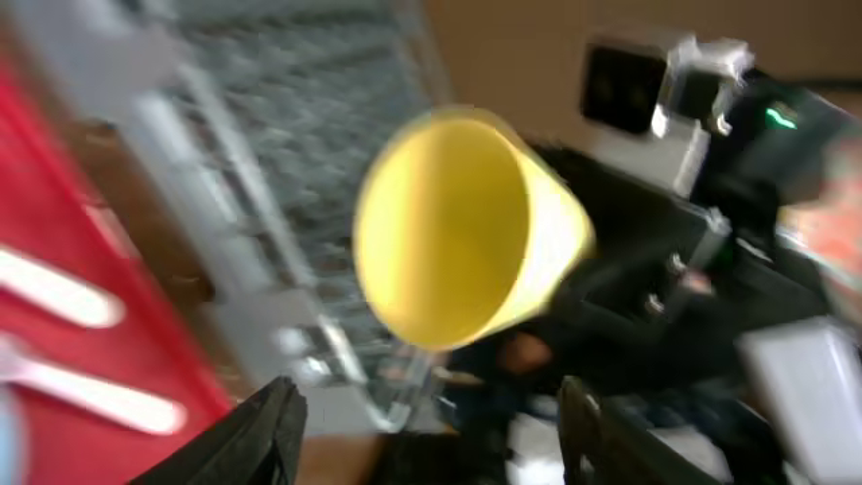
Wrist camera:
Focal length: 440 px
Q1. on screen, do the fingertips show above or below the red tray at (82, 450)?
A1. The fingertips appear above the red tray at (82, 450) in the photo.

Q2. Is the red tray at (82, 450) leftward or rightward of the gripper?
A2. It's left for the red tray at (82, 450).

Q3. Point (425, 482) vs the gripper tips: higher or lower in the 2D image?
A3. Point (425, 482) is lower in the 2D image.

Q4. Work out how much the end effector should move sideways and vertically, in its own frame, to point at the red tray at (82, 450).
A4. Move the gripper 8.2 inches left and 6.0 inches down.

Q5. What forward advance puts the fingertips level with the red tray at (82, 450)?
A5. Looks like 4.2 inches.

